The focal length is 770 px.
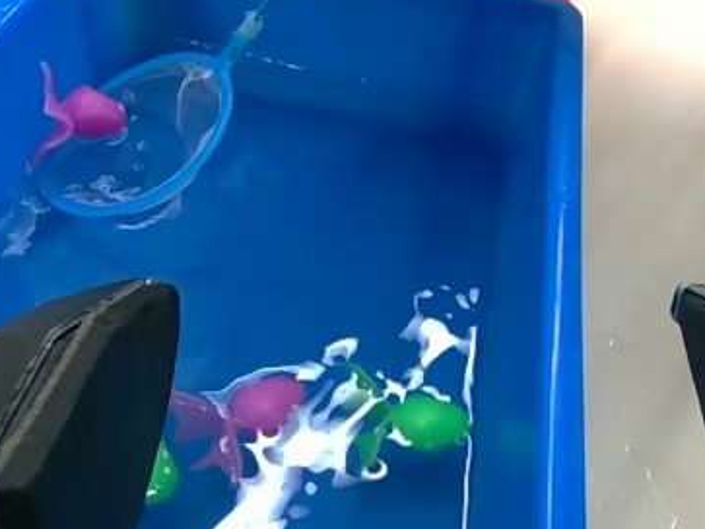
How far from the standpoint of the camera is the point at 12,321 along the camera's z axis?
0.07 meters

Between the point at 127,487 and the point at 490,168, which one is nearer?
the point at 127,487

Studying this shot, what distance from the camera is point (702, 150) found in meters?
0.33

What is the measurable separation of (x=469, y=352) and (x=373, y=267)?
0.04 meters

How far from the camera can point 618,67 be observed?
37.5 cm

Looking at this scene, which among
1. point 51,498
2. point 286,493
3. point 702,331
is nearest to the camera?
point 51,498

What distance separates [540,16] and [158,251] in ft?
0.47

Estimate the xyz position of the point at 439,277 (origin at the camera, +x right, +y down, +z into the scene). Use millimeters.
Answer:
(28, 5, 239)

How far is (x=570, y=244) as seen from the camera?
0.18 meters

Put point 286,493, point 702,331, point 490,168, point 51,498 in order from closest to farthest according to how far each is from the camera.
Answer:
1. point 51,498
2. point 702,331
3. point 286,493
4. point 490,168

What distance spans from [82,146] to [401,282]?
0.11 meters

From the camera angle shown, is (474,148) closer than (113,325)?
No

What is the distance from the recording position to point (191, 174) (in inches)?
9.72

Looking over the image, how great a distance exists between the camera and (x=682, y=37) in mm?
399

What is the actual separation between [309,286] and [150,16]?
11.9cm

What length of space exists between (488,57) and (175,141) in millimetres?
111

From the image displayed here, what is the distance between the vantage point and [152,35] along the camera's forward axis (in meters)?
0.28

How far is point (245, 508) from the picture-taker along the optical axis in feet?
0.60

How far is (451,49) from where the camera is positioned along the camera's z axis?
0.858 feet

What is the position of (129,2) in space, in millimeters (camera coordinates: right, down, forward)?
(-77, -91, 271)

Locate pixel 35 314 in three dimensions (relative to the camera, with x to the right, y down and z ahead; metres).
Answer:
(-0.031, 0.005, 0.076)

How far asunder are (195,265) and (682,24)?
31.8 cm

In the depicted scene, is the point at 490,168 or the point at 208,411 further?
the point at 490,168
